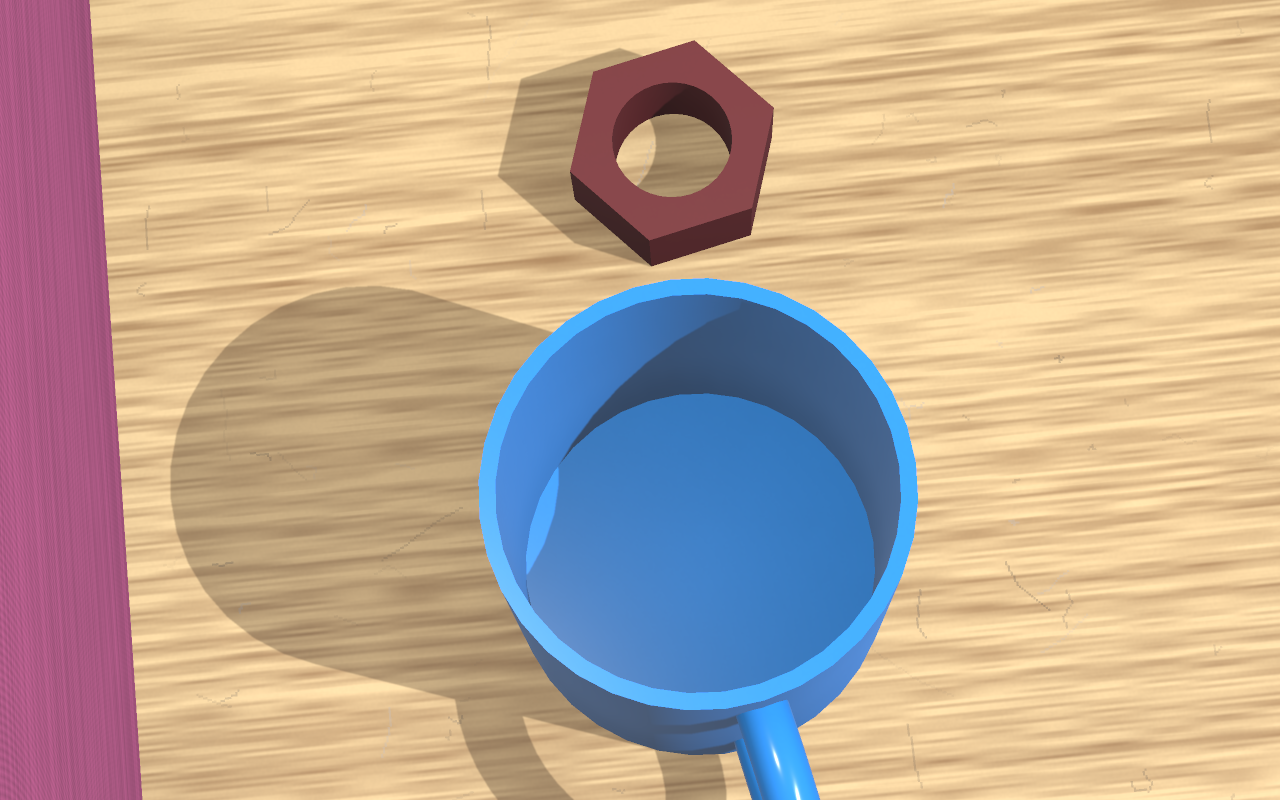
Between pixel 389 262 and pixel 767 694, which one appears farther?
pixel 389 262

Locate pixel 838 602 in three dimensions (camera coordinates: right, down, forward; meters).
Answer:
(0.041, 0.042, 0.560)

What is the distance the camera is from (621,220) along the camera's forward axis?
56.5 centimetres

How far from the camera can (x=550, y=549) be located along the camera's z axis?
0.564m

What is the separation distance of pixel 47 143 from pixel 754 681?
0.583 ft

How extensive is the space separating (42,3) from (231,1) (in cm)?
5.9

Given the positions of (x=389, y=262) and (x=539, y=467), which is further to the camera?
(x=389, y=262)

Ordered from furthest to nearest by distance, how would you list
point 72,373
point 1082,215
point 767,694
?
point 1082,215, point 72,373, point 767,694

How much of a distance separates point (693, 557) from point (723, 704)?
9.0 cm

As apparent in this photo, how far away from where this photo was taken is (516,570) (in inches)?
20.60

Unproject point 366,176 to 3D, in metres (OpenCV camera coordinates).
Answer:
(-0.059, -0.048, 0.587)

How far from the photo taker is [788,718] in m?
0.486

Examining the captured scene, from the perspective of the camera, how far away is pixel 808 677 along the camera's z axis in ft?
1.561

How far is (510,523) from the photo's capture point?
0.520 m

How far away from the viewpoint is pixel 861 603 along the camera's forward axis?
560 millimetres

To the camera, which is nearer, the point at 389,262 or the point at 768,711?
the point at 768,711

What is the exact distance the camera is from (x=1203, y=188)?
58.1 centimetres

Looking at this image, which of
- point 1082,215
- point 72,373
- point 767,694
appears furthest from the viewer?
point 1082,215

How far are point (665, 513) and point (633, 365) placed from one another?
43 mm

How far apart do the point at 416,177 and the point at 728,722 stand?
153 millimetres

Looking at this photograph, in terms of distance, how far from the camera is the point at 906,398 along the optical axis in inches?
22.55

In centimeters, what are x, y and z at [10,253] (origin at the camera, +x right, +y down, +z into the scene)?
(-11.4, -2.7, 49.4)

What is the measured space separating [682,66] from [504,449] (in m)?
0.115
